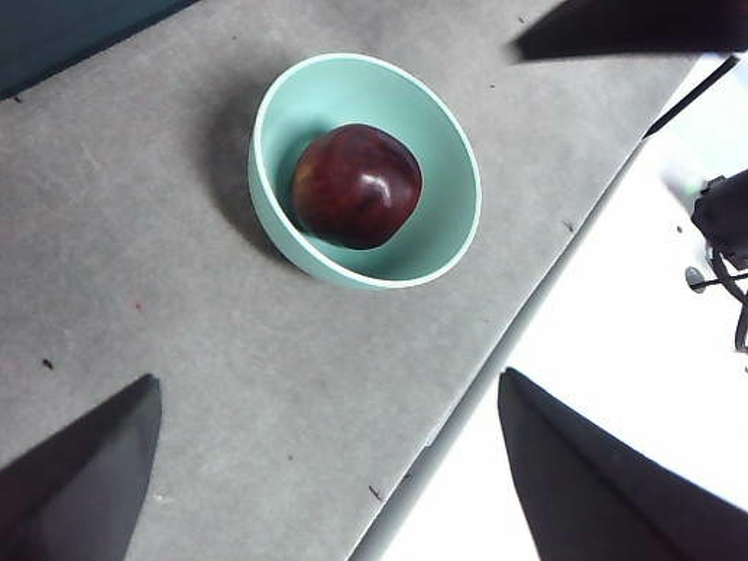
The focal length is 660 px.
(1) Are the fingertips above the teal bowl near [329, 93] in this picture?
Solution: No.
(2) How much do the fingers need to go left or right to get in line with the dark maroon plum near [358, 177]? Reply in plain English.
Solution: Roughly 1.1 centimetres to the right for the dark maroon plum near [358, 177].
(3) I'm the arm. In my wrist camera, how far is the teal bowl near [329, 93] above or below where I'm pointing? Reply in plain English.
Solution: 1.9 centimetres up.
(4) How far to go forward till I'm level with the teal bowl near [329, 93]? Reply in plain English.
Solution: That'd be 24.5 centimetres.
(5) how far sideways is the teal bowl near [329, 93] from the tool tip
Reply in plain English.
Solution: I'd say 0.3 centimetres to the left.
